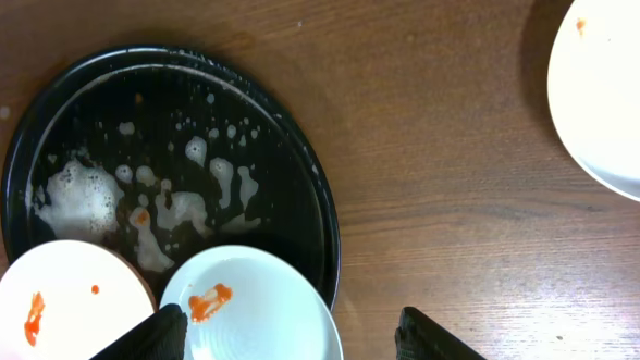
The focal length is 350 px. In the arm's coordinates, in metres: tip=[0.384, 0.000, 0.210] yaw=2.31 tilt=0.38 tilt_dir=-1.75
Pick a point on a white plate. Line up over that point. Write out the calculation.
White plate: at (63, 267)
Spot straight below the gripper: (349, 204)
Error right in the image ≈ -0.296 m
Error up in the image ≈ -0.079 m
Image right, in the arm's axes = (cos(yaw), sin(yaw)) = (cos(2.31), sin(2.31)) = (-0.674, 0.739)
Image up, in the arm's axes = (-sin(yaw), cos(yaw)) = (-0.739, -0.674)
Move = error right · image right + error up · image up = -0.296 · (-0.674, 0.739) + (-0.079) · (-0.739, -0.674) = (0.258, -0.165) m
Target = tip + move = (0.384, 0.000) + (0.258, -0.165) = (0.642, -0.165) m
Length of the move = √(0.258² + (-0.165)²) = 0.306 m
Lined up to begin with (within 0.02 m)? 0.306 ≥ 0.02, so no
